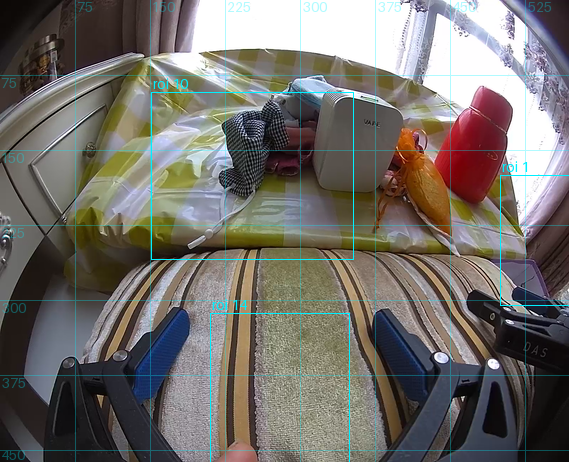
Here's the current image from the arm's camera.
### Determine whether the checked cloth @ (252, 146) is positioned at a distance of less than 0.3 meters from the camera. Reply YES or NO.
YES.

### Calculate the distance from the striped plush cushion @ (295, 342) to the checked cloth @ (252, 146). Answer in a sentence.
The striped plush cushion @ (295, 342) and the checked cloth @ (252, 146) are 0.203 meters apart.

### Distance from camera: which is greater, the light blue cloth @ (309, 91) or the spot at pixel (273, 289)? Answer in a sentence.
In terms of distance to the camera, between the light blue cloth @ (309, 91) and the spot at pixel (273, 289) the larger belongs to the light blue cloth @ (309, 91).

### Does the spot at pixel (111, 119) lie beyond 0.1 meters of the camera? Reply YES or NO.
YES.

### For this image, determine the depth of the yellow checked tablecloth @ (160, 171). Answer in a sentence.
The depth of the yellow checked tablecloth @ (160, 171) is 0.262 meters.

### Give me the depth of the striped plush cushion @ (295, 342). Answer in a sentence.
From the viewpoint of this photo, the striped plush cushion @ (295, 342) is 0.103 meters away.

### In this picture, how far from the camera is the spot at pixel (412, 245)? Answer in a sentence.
In this image, the depth of the spot at pixel (412, 245) is roughly 0.216 meters.

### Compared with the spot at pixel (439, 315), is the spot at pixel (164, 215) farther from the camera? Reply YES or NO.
YES.

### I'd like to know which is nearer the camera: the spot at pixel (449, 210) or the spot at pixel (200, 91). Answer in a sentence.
Looking at the spot at pixel (449, 210) and the spot at pixel (200, 91), what sits nearer the lens is the spot at pixel (449, 210).

